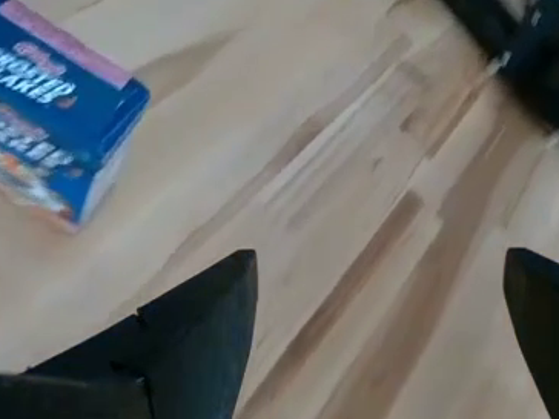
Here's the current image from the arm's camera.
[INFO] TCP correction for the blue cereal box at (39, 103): Left: 12.7 centimeters, then up: 1.7 centimeters
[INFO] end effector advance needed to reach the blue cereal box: 9.3 centimeters
